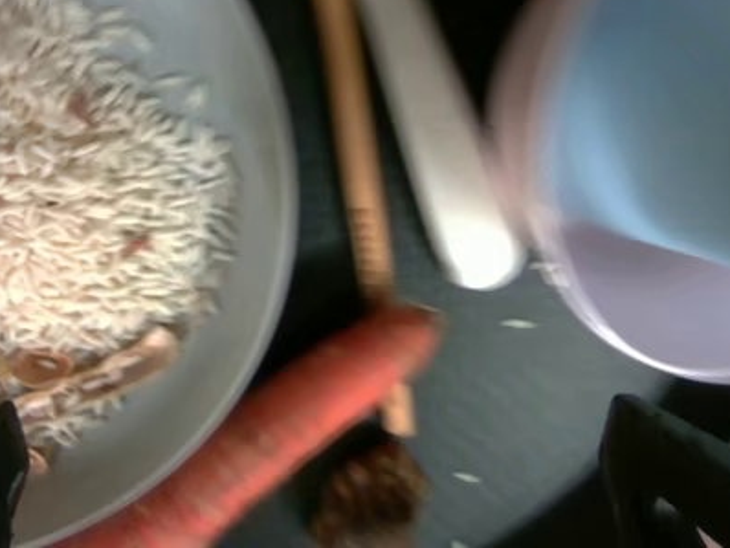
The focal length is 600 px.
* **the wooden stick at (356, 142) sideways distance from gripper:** 1.0 cm to the right.
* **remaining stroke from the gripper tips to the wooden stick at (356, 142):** 7.6 cm.
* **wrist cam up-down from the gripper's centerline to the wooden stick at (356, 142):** 2.2 cm up.
